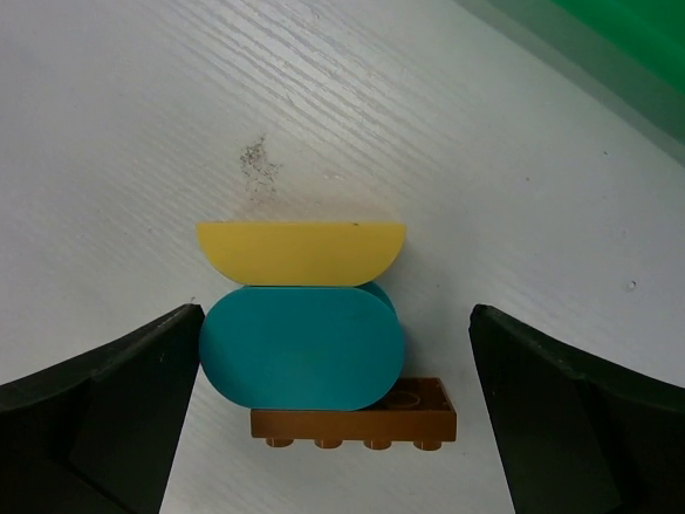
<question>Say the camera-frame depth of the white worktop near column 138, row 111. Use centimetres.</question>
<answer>approx. 17 cm</answer>
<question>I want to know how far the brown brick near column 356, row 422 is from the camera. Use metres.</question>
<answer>approx. 0.14 m</answer>
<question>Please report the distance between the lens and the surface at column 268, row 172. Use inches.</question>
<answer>approx. 7 in</answer>
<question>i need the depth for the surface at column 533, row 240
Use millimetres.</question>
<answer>approx. 164 mm</answer>
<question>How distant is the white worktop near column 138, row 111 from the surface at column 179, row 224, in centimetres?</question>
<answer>approx. 4 cm</answer>
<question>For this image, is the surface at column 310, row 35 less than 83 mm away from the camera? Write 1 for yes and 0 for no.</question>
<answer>0</answer>
